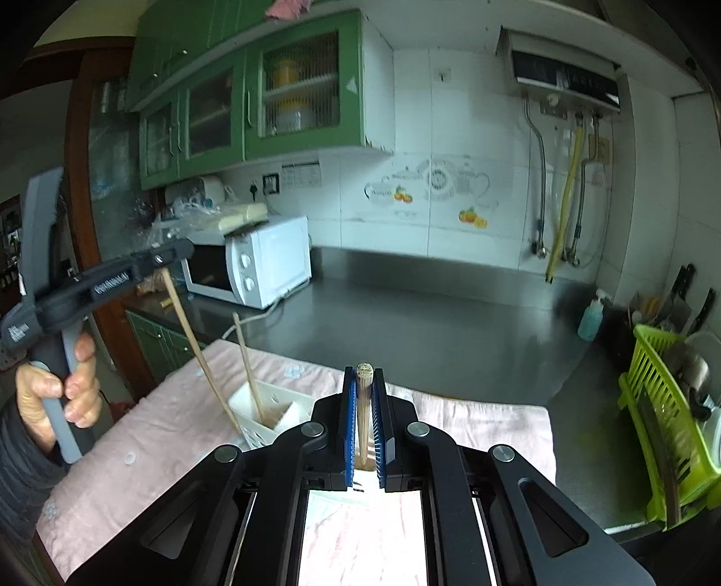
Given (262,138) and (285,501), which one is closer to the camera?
(285,501)

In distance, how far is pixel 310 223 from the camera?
1066 millimetres

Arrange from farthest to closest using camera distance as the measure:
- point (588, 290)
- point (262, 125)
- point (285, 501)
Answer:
point (588, 290)
point (262, 125)
point (285, 501)

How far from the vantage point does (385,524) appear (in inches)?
11.14

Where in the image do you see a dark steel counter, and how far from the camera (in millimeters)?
[428,325], 775 millimeters

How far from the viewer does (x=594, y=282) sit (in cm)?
73.0

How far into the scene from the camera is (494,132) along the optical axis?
0.685m

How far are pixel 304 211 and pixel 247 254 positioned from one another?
38.2 cm

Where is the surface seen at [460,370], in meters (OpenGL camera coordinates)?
(0.228, -0.143, -0.589)

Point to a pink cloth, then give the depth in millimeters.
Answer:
[157,433], 382 millimeters

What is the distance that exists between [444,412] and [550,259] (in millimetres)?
691

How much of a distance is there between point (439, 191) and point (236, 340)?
0.779 meters

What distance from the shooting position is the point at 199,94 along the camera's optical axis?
64.9cm

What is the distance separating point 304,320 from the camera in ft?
2.634

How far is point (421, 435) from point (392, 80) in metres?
1.005

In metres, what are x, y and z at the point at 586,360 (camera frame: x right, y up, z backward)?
(0.638, -0.150, -0.574)

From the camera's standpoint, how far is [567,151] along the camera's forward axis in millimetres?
602

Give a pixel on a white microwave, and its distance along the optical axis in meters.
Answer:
(257, 266), 0.777 meters

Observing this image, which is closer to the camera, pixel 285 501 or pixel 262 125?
pixel 285 501

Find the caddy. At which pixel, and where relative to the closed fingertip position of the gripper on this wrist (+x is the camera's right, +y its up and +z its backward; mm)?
(271, 415), offset (-123, -114, -221)

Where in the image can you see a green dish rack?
(663, 406)

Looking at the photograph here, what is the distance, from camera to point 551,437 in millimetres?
372
